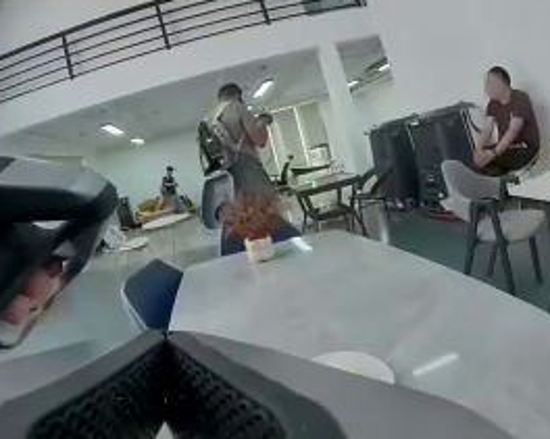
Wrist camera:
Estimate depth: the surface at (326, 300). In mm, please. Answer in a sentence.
The camera sees the surface at (326, 300) at a depth of 777 millimetres.

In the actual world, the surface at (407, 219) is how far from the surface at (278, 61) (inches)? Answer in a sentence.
The direct distance between the surface at (407, 219) and the surface at (278, 61) works out to 111.9 inches.

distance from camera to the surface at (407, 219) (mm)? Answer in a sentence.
From where the picture was taken, the surface at (407, 219) is about 3635 millimetres away.

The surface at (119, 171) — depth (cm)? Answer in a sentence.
The distance between the lens and the surface at (119, 171) is 646.0 centimetres.

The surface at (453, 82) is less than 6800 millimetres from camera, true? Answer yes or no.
yes

